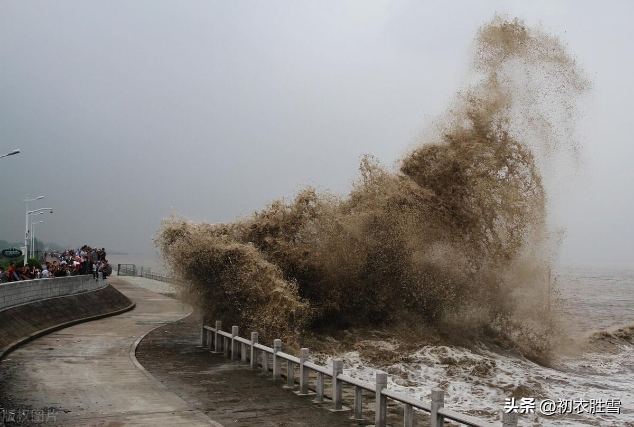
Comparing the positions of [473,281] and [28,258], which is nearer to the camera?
[473,281]

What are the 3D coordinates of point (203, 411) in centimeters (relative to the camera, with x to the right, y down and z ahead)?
(-189, 329, 1022)

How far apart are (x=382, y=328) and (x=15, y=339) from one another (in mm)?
11499

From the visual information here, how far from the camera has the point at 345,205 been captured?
22.6m

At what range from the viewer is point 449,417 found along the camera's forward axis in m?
8.02

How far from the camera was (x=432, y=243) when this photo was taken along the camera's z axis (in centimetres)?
2302

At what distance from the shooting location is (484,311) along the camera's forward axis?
2314cm

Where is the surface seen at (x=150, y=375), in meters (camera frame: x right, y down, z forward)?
(-3.50, 3.40, 12.97)

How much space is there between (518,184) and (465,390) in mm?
11878

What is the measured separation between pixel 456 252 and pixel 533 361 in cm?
503

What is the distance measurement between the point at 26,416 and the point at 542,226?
1963 centimetres

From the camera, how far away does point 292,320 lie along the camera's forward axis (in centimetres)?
1783

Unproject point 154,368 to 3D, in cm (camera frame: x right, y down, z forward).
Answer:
(-373, 354, 1409)

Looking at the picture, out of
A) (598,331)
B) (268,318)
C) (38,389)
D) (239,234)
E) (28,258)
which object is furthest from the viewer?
(28,258)

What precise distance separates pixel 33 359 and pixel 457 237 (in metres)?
15.3

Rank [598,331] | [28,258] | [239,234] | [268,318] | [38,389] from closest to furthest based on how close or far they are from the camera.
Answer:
1. [38,389]
2. [268,318]
3. [239,234]
4. [598,331]
5. [28,258]

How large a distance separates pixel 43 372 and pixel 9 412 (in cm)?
341

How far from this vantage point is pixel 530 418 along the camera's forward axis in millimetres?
11469

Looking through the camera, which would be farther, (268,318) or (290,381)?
(268,318)

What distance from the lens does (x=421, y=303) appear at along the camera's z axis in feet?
72.6

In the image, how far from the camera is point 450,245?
2336 cm

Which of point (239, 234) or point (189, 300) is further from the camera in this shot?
point (239, 234)

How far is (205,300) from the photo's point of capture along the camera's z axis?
57.5 feet
